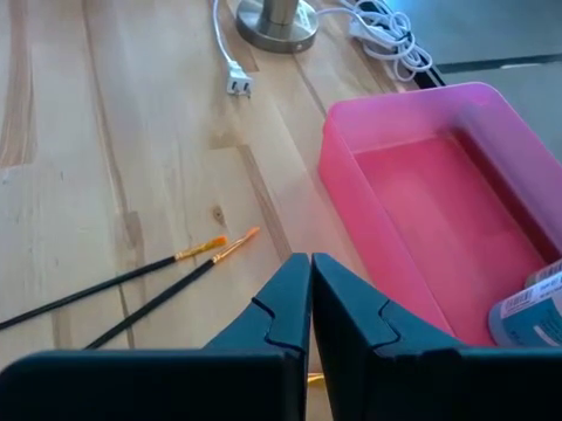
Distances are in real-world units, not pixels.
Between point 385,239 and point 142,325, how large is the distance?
0.579 feet

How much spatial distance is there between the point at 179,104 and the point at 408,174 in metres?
0.233

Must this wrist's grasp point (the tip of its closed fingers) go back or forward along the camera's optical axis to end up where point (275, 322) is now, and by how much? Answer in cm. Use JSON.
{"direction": "back", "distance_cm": 4.3}

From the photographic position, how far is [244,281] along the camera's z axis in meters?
0.289

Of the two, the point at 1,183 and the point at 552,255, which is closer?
the point at 1,183

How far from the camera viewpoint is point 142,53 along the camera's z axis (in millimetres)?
397

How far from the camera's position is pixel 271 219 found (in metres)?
0.321

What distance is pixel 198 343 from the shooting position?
0.260m

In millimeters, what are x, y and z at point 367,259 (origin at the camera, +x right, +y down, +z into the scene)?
(69, 39, 306)

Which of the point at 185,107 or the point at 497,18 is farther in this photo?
the point at 497,18

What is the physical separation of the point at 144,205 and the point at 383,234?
187 millimetres

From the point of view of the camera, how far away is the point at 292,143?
369 millimetres

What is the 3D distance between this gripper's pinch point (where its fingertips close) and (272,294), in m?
0.033

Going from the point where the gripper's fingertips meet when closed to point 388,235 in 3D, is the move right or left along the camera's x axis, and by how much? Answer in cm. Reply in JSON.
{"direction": "right", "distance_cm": 6.2}

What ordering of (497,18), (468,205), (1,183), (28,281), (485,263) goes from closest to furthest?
(28,281), (1,183), (485,263), (468,205), (497,18)

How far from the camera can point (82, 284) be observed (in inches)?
10.46

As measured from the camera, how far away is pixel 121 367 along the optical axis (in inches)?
1.34

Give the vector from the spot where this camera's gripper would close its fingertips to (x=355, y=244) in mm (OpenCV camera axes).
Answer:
(52, 11, 211)

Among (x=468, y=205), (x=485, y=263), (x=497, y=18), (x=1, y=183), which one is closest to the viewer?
(x=1, y=183)

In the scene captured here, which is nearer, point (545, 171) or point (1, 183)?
point (1, 183)

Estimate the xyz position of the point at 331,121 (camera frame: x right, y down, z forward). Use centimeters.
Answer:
(4.1, -7.1, 30.3)

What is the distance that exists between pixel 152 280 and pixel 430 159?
0.950 ft

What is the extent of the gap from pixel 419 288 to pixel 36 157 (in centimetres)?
31.1

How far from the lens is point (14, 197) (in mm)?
290

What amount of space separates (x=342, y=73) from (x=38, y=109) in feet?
1.028

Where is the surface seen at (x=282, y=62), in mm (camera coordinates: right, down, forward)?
(2, -168, 429)

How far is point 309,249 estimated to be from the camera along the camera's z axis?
1.026 feet
